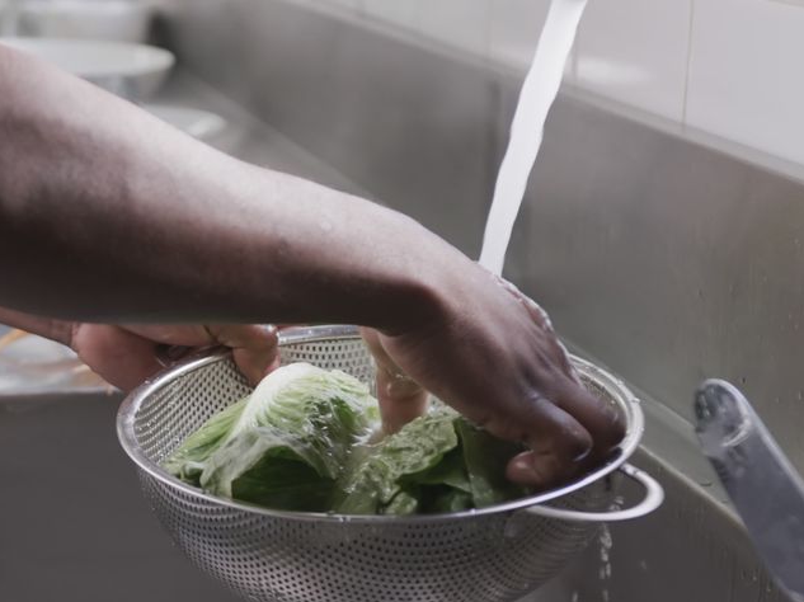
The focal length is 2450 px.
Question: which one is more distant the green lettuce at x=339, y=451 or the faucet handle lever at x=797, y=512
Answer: The farther one is the green lettuce.

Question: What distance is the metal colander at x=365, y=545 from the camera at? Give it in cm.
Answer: It's about 107 cm away.

